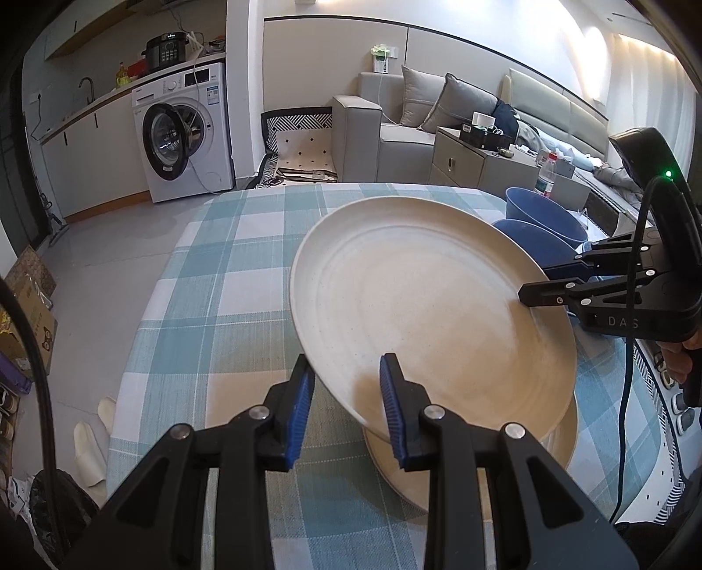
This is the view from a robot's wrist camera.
Can you tell me whether the surface at column 203, row 363 or the cream plate near column 421, row 298 is closer to the camera?
That's the cream plate near column 421, row 298.
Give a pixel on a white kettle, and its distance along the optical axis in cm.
I can't tell, because I don't see any white kettle.
Depth of the checked tablecloth near column 228, row 272 from the viewer in cm?
32.3 centimeters.
